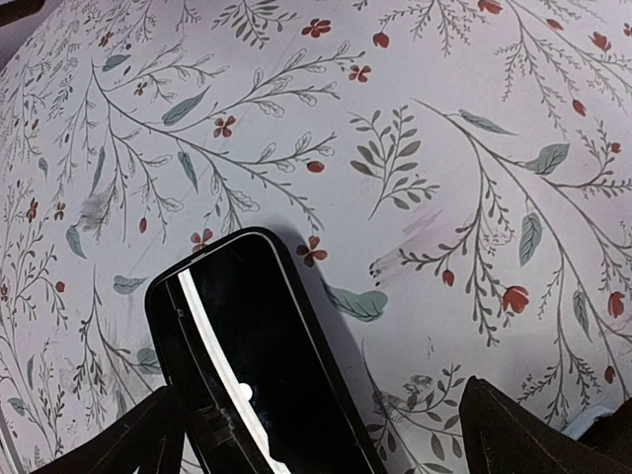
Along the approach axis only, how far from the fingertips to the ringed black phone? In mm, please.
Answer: 36 mm
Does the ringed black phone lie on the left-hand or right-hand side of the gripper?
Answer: Left
